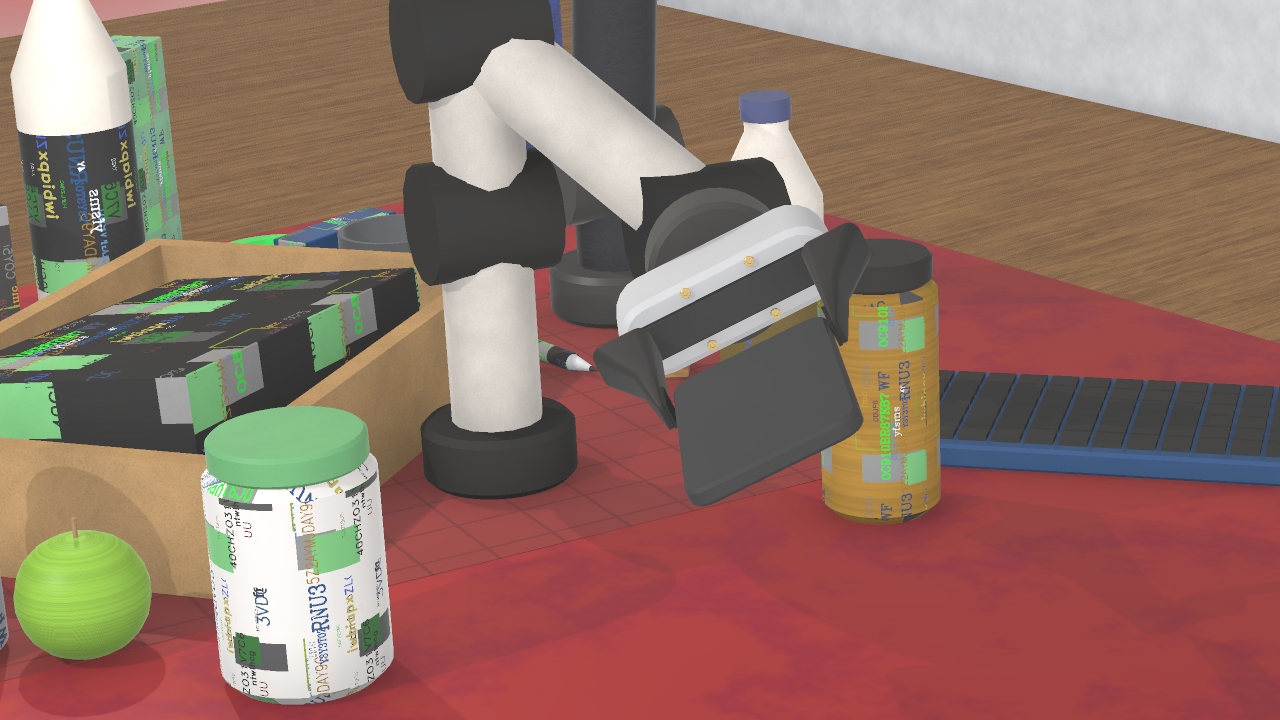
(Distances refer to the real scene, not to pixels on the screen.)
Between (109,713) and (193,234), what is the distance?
330.4 cm

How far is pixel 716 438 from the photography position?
1077 mm

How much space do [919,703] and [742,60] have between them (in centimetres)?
445.9

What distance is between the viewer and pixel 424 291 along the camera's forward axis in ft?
5.590

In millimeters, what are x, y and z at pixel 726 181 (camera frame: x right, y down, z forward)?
(46, -95, 1415)

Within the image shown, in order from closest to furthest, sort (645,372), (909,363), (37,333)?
(645,372) < (909,363) < (37,333)

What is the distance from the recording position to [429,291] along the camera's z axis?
170.2cm

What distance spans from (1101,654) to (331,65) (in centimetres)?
465.3

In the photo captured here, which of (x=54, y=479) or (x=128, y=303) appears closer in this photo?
(x=54, y=479)

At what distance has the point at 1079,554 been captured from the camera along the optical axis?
4.541 feet

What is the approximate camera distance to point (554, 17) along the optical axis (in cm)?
342.5

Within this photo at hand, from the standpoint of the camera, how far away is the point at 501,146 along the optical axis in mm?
1453

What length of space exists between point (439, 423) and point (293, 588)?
29.8 centimetres

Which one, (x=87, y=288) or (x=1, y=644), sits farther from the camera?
(x=87, y=288)

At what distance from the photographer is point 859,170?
4.694 metres

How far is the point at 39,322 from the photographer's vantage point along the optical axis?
1.629 metres

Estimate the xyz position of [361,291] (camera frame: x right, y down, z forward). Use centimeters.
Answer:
(-16.7, -4.1, 159.5)

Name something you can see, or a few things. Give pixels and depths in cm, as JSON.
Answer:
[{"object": "jar", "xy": [890, 391], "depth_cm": 140.6}]
